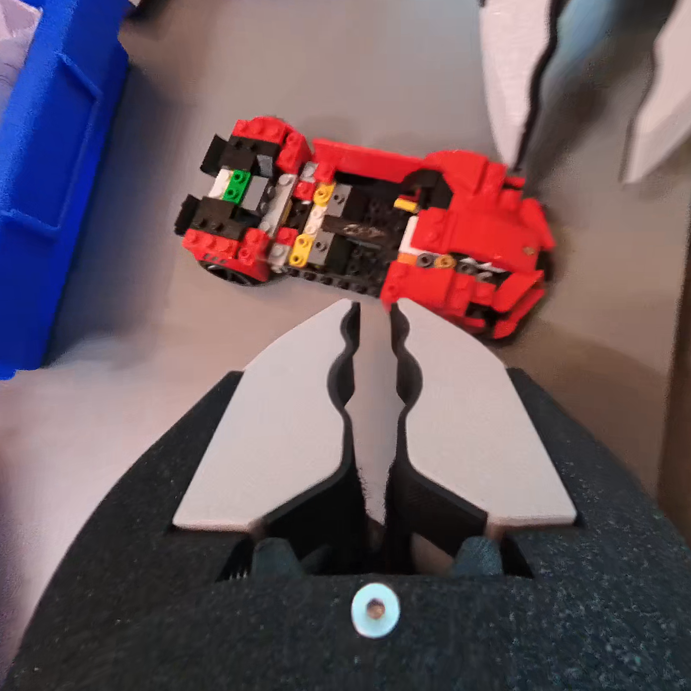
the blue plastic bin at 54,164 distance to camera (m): 0.182
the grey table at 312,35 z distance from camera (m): 0.217
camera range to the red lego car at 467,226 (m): 0.144
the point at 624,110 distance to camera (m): 0.169
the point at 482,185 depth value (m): 0.149
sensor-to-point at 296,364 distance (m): 0.099
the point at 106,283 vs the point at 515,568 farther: point at 106,283
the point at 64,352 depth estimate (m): 0.204
